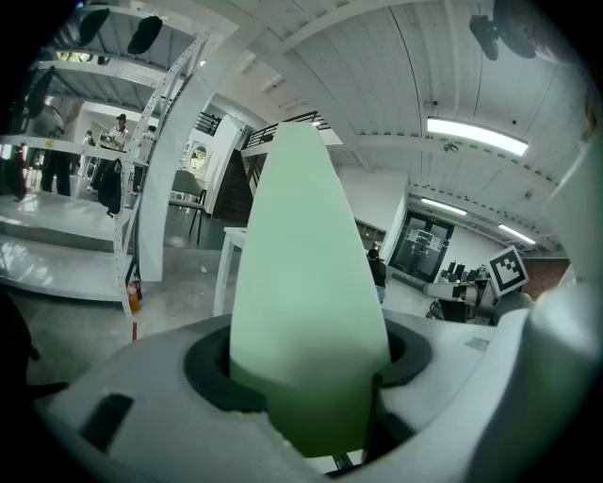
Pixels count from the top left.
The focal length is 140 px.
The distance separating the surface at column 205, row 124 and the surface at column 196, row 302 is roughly 7.4m.
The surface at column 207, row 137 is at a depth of 4.4m.
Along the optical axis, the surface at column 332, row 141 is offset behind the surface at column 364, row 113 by 0.9m.
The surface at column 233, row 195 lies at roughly 3.8m from the camera.
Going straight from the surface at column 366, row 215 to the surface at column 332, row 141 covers 1.9m.
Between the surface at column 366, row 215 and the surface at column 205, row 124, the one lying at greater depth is the surface at column 205, row 124.
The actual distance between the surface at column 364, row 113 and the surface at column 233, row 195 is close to 3.7m.
